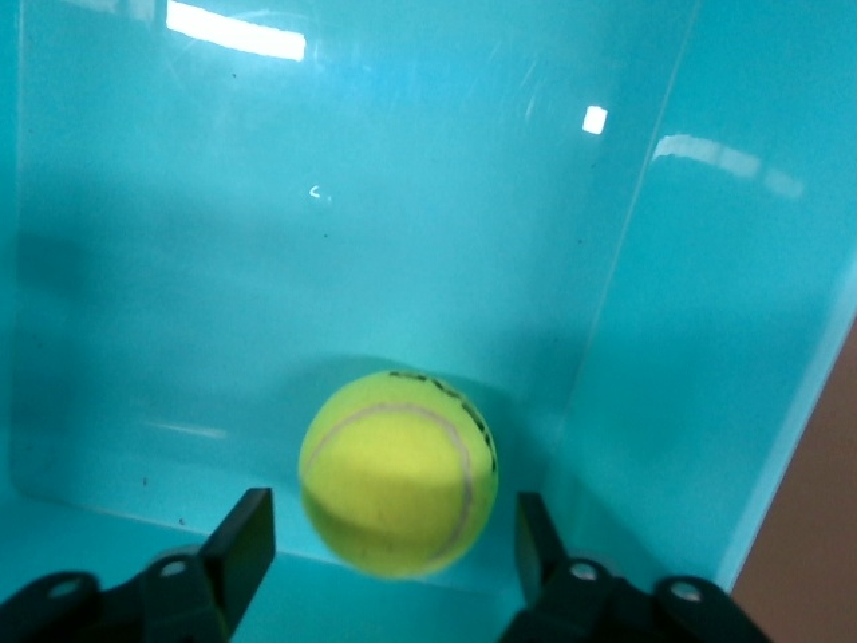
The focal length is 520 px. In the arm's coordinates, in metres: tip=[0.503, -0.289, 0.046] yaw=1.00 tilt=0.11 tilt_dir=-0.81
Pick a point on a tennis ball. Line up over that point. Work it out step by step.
Tennis ball: pixel (398, 472)
Spot straight below the gripper: (397, 512)
Error right in the picture ≈ 0.002 m
Error up in the picture ≈ 0.020 m
Picture right, in the arm's axes = (cos(yaw), sin(yaw)) = (cos(1.00), sin(1.00)) = (0.540, 0.841)
Picture up, in the arm's axes = (-sin(yaw), cos(yaw)) = (-0.841, 0.540)
Move = error right × picture right + error up × picture up = 0.002 × (0.540, 0.841) + 0.020 × (-0.841, 0.540) = (-0.016, 0.012) m
Goal = tip + move = (0.503, -0.289) + (-0.016, 0.012) = (0.487, -0.277) m
Distance to move = √((-0.016)² + 0.012²) = 0.02000 m
Lined up before the move (within 0.02 m)? 0.02000 ≥ 0.02, so no
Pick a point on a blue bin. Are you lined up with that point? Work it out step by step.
Blue bin: pixel (269, 201)
Spot straight below the gripper: (397, 512)
Error right in the picture ≈ -0.046 m
Error up in the picture ≈ 0.096 m
Picture right, in the arm's axes = (cos(yaw), sin(yaw)) = (cos(1.00), sin(1.00)) = (0.540, 0.841)
Picture up, in the arm's axes = (-sin(yaw), cos(yaw)) = (-0.841, 0.540)
Move = error right × picture right + error up × picture up = -0.046 × (0.540, 0.841) + 0.096 × (-0.841, 0.540) = (-0.106, 0.013) m
Goal = tip + move = (0.503, -0.289) + (-0.106, 0.013) = (0.397, -0.276) m
Distance to move = √((-0.106)² + 0.013²) = 0.107 m
Lined up (within 0.02 m)? 0.107 ≥ 0.02, so no
